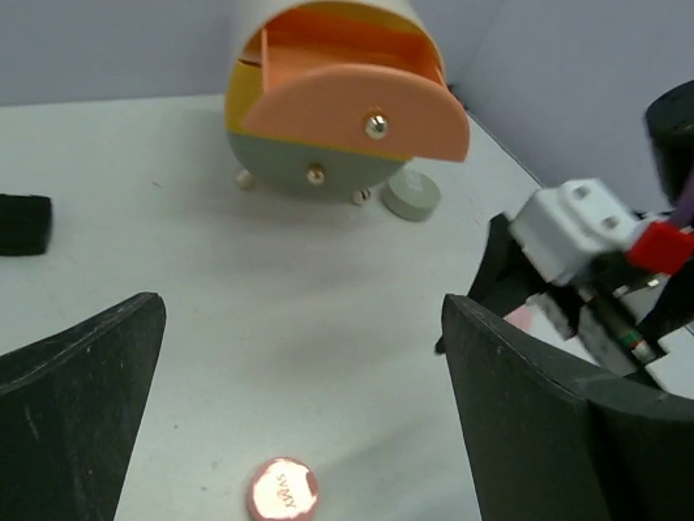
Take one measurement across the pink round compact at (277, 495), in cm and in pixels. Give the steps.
Physical size: about 5.5 cm
Endpoints: (248, 495), (317, 495)
Size in the image = 317 - 248 = 69 px
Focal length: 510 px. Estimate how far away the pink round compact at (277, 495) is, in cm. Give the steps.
Distance = focal length * physical size / size in the image = 510 * 5.5 / 69 = 40.7 cm
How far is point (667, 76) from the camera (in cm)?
71.3
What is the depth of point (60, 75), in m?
0.626
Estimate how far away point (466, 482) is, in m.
0.462
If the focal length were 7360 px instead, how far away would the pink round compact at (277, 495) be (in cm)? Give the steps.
Distance = focal length * physical size / size in the image = 7360 * 5.5 / 69 = 586.7 cm
